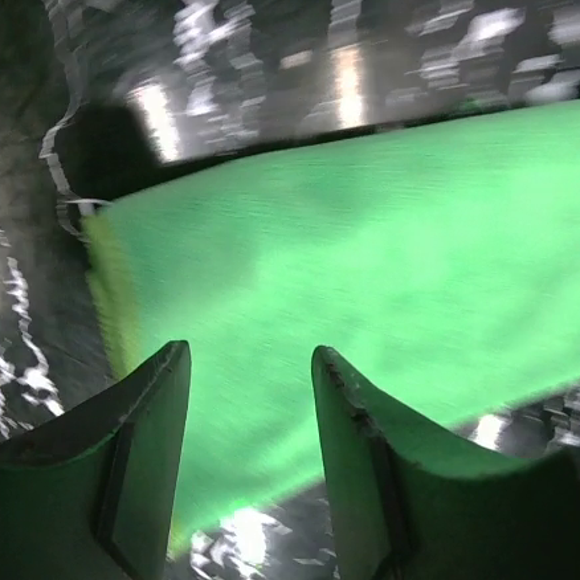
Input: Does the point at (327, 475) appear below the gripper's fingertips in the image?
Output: yes
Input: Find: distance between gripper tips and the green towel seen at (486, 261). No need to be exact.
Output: 127 mm
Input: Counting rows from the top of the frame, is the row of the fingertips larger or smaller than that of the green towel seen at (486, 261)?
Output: larger
